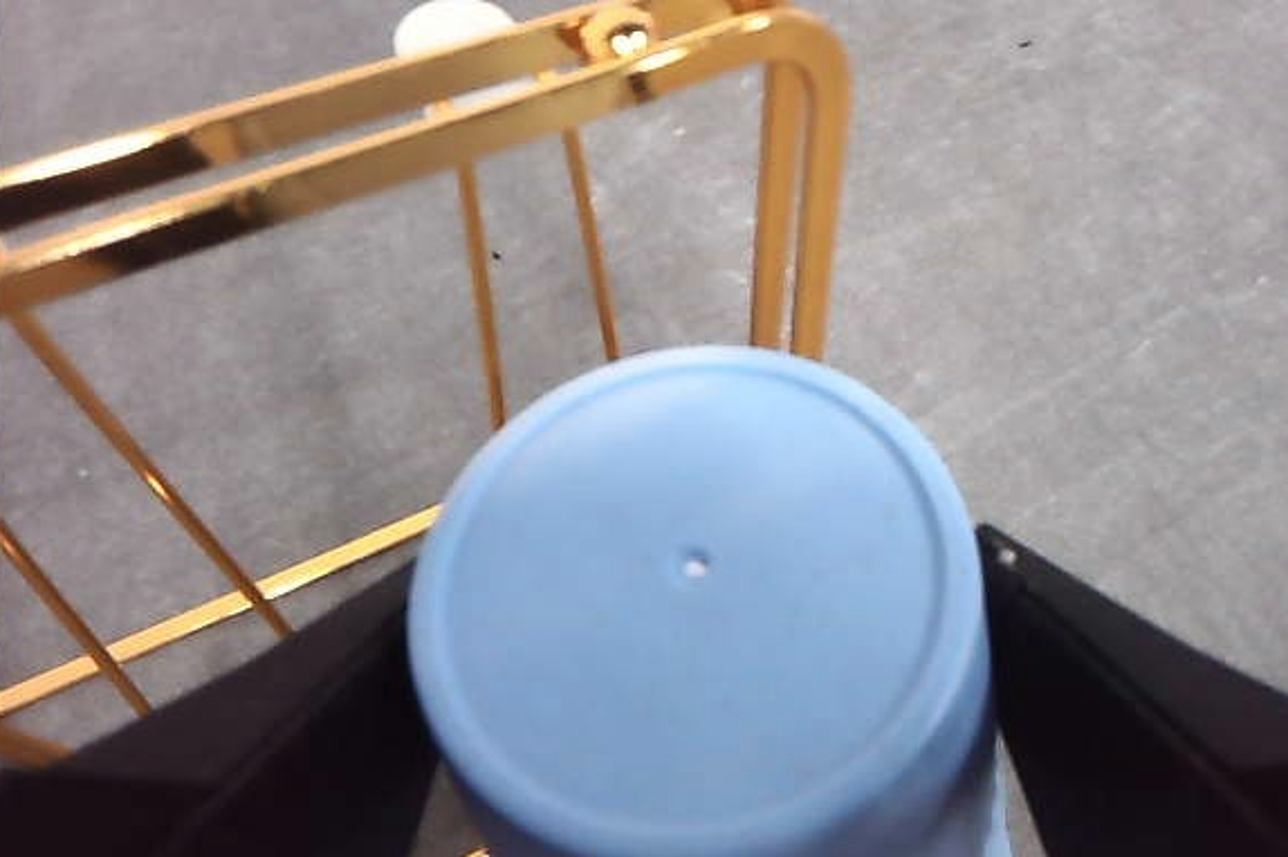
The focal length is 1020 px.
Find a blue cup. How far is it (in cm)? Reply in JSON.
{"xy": [701, 644], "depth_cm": 9.1}
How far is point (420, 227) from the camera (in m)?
0.34
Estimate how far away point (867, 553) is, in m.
0.10
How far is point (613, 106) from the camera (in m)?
0.11
